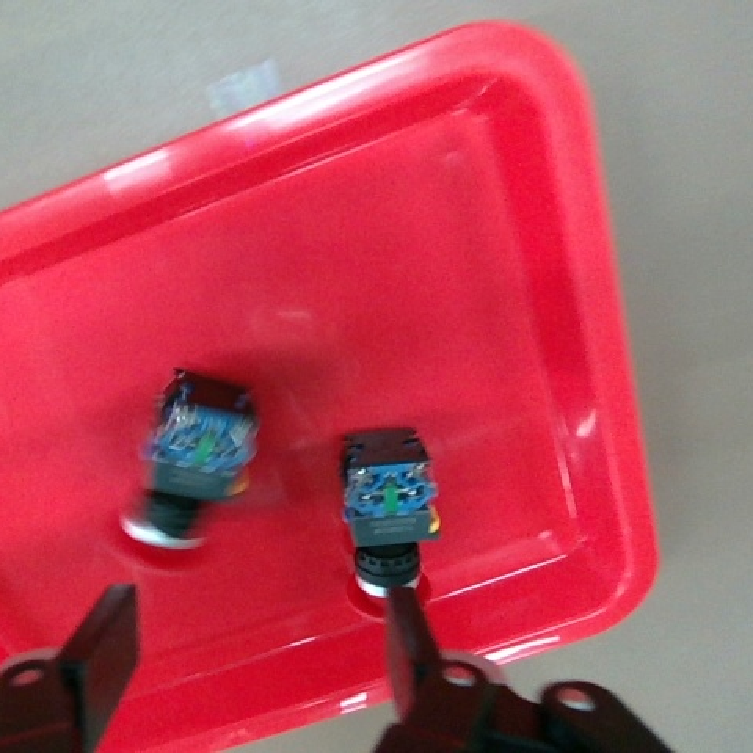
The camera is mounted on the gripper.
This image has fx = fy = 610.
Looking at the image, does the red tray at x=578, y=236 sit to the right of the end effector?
Yes.

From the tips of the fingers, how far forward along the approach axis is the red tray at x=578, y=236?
About 0.058 metres.

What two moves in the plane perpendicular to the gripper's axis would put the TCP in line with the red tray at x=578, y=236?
0.108 metres right and 0.109 metres up.

